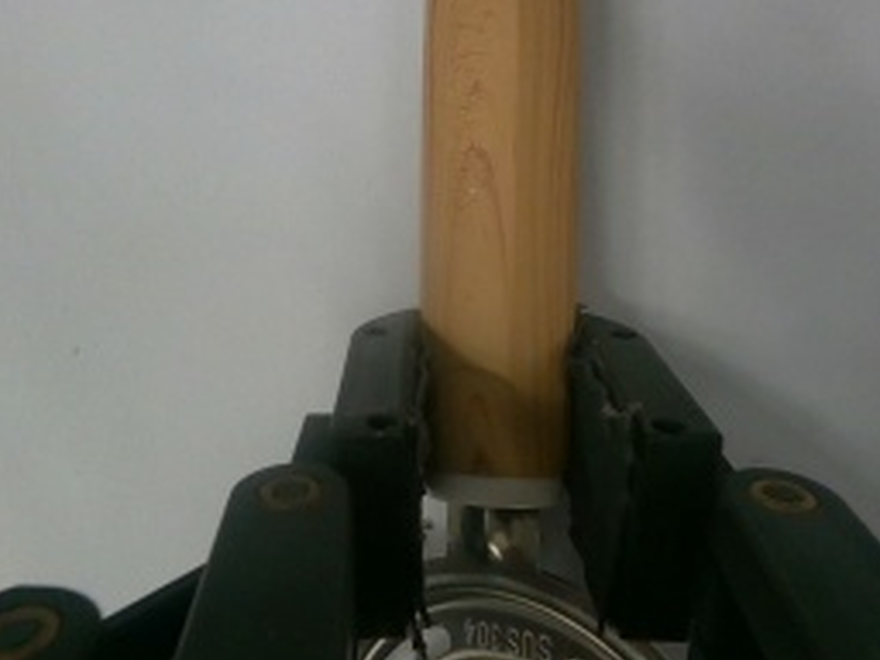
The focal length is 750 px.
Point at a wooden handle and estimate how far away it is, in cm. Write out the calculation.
Position in the image: (496, 300)
Edges: (424, 218), (572, 218)
Span in pixels = 572 − 424 = 148 px
Physical span ≈ 1.8 cm
Depth = focal length × physical span / span in pixels = 750 × 1.8 / 148 = 9.1 cm
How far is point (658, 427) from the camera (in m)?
0.07
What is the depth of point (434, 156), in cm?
9.4
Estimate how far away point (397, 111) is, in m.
0.12
